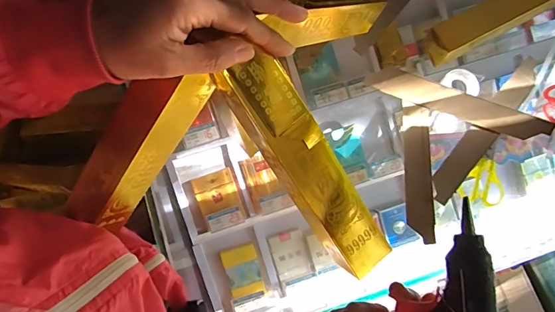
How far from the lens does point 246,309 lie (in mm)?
621

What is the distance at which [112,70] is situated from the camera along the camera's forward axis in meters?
0.261

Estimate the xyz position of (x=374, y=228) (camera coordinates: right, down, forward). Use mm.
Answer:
(85, 63, 345)

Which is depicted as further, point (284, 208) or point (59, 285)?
point (284, 208)

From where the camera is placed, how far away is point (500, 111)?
0.505 m

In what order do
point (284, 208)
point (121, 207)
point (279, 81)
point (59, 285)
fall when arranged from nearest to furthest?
point (59, 285)
point (279, 81)
point (121, 207)
point (284, 208)

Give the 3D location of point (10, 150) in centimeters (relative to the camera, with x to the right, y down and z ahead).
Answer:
(-61.9, -1.3, 91.0)

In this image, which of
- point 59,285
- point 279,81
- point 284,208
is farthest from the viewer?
point 284,208

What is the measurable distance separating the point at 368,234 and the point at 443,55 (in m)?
0.310

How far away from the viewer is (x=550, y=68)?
1.747ft

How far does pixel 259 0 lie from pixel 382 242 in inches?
8.87

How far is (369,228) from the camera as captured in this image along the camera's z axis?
13.53 inches

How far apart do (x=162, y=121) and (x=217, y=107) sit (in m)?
0.299

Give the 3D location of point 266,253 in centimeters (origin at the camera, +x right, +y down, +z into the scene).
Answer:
(-1.8, 15.8, 63.9)

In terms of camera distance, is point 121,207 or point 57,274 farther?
point 121,207

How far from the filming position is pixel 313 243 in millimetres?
641

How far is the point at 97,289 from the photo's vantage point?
10.22 inches

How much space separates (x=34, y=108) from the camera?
275 millimetres

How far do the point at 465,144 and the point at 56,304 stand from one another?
1.565 feet

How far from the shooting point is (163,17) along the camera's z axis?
0.805 ft

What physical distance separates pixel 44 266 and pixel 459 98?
0.487 meters

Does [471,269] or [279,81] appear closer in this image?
[471,269]

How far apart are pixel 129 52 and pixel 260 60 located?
91 mm
